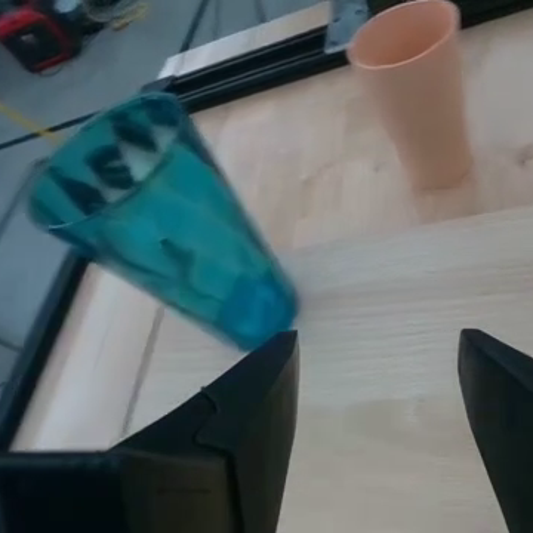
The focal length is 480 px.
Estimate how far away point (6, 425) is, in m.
0.42
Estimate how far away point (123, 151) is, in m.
0.26
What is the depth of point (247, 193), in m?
0.51
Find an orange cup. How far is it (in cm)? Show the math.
Pixel: (415, 89)
Endpoints: (369, 101), (463, 92)
Size in pixels = √((463 − 369)² + (101 − 92)²) = 94 px
True size ≈ 6.9 cm
Distance from the camera = focal length × true size ÷ size in pixels = 480 × 6.9 ÷ 94 = 35.2 cm
